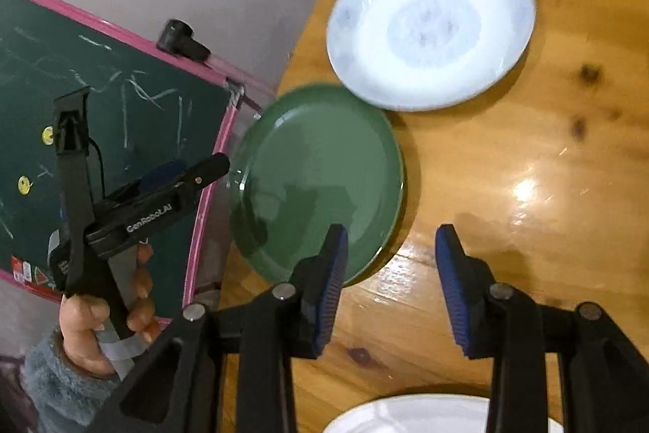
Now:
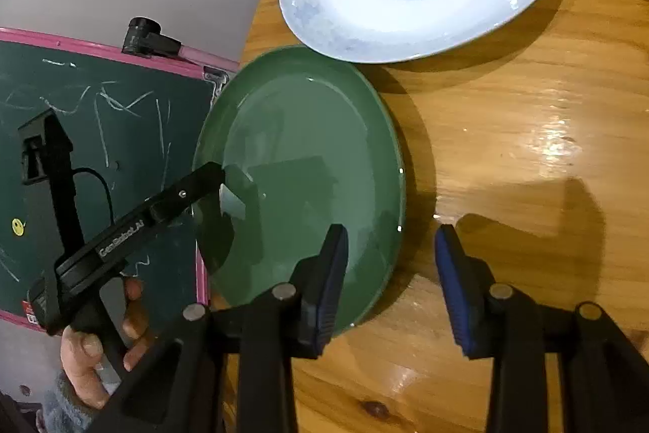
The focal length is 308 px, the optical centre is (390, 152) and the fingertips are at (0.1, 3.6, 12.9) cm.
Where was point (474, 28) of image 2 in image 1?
[457, 95]
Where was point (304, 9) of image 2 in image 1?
[344, 56]
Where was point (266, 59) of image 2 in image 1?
[306, 90]
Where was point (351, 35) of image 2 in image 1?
[376, 84]
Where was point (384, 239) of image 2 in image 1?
[378, 233]
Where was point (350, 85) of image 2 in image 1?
[372, 119]
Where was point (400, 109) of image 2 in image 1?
[403, 140]
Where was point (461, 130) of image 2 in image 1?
[442, 158]
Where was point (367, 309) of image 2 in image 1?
[358, 273]
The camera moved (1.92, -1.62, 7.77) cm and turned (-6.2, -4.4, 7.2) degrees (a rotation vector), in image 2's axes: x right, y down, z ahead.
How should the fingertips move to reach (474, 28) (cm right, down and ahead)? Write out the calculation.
In image 1: (457, 95)
Lens distortion: too large to triangulate
Estimated depth ≈ 11.2 cm
Right of the camera ≈ 3.3 cm
Down from the camera ≈ -4.9 cm
Offset = (right, down, depth) − fingertips = (3.3, -4.9, 11.2) − (0.1, 3.6, 12.9) = (3.2, -8.5, -1.7) cm
If I closed now, would that point be between the fingertips? no
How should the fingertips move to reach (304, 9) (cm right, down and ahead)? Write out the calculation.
In image 1: (344, 56)
Lens distortion: too large to triangulate
Estimated depth ≈ 16.0 cm
Right of the camera ≈ -5.0 cm
Down from the camera ≈ -8.3 cm
Offset = (right, down, depth) − fingertips = (-5.0, -8.3, 16.0) − (0.1, 3.6, 12.9) = (-5.1, -11.9, 3.1) cm
If I closed now, would that point be between the fingertips? no
